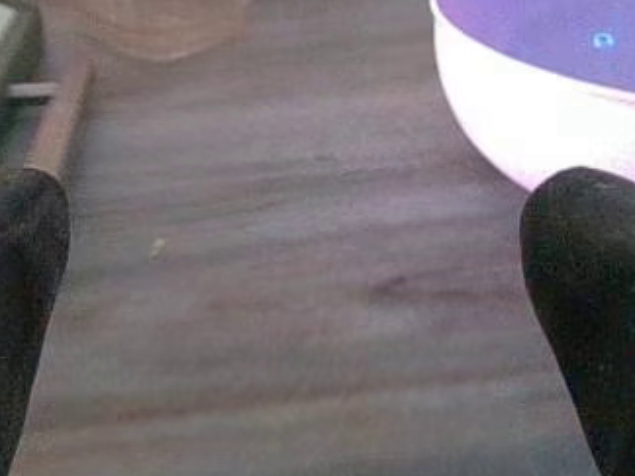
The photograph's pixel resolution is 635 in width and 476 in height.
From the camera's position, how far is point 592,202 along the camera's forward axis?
0.305 ft

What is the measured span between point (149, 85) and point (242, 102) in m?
0.045

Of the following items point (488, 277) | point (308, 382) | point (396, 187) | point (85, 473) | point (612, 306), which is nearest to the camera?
point (612, 306)

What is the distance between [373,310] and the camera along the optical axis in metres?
0.228

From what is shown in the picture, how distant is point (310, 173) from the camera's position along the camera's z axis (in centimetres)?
28.7

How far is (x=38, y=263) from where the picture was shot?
8.7cm

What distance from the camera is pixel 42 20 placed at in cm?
37.3

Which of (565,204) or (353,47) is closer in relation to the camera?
(565,204)

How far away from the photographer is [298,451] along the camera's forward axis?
0.187 metres

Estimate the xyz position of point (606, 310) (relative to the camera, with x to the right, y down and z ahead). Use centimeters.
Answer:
(2.9, 0.7, 8.3)

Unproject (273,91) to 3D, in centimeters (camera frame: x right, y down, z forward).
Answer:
(-2.0, -6.4, 34.2)

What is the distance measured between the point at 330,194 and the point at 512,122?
72 millimetres

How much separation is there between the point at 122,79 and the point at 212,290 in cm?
15.6

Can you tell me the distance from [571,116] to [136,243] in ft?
0.438

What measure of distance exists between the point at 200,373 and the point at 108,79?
7.43 inches

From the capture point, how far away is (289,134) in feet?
1.018

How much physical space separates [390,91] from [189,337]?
0.563 ft

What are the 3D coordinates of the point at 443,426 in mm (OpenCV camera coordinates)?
(29, 44, 195)

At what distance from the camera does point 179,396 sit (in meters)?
0.198

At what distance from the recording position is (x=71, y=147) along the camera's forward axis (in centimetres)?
27.7

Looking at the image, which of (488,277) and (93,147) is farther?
(93,147)

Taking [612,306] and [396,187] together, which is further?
[396,187]

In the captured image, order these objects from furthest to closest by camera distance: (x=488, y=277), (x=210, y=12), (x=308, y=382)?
1. (x=210, y=12)
2. (x=488, y=277)
3. (x=308, y=382)
